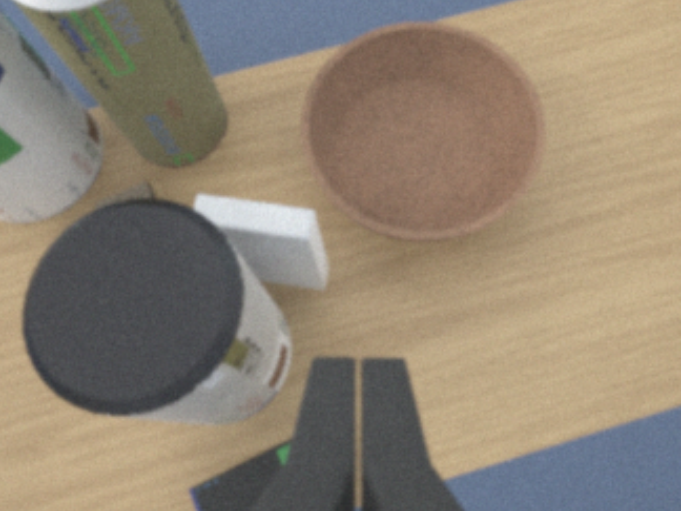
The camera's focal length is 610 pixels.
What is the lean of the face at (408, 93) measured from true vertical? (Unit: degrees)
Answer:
90°.
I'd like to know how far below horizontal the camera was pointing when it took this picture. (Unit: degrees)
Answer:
73°.
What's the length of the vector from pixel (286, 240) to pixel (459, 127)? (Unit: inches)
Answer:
5.4 inches.
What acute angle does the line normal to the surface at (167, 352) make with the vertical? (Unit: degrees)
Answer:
0°.
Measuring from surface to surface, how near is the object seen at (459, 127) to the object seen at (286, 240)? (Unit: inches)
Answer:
0.8 inches.
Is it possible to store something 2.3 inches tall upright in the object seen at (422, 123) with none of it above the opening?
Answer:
No.
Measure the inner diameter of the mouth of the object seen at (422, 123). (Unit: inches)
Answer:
4.3 inches.
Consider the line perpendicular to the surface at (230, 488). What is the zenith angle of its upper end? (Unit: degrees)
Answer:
0°.
